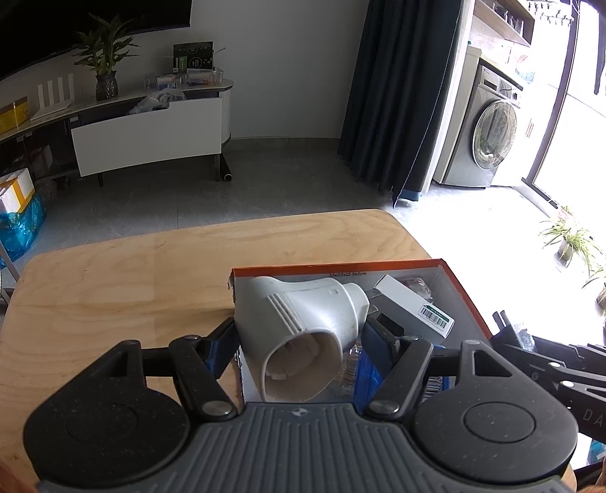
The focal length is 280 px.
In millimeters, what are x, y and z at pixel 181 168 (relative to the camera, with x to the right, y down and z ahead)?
(-592, -452, 1262)

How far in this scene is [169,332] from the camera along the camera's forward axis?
0.775 feet

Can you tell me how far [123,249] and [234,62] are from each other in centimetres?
123.6

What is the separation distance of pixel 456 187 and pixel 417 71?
89.7 cm

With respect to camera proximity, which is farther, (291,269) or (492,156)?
(492,156)

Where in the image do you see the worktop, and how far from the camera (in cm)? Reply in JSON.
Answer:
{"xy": [151, 281], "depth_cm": 27.7}

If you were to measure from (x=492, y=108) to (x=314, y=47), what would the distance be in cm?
106.9

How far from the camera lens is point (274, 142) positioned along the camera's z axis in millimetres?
1497

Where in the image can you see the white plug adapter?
(303, 334)

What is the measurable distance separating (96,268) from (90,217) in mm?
913

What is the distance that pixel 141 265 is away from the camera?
0.29 m

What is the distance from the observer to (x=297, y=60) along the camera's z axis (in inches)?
46.66

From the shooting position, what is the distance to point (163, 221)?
3.117 feet

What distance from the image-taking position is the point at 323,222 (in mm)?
394

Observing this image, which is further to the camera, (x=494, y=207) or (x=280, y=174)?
(x=494, y=207)

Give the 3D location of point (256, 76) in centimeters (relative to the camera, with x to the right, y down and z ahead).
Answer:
(-22.8, -91.5, 119.3)

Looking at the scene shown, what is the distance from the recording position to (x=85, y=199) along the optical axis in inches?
39.40

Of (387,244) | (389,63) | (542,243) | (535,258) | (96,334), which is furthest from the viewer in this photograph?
(542,243)

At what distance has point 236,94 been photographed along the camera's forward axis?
1233 mm
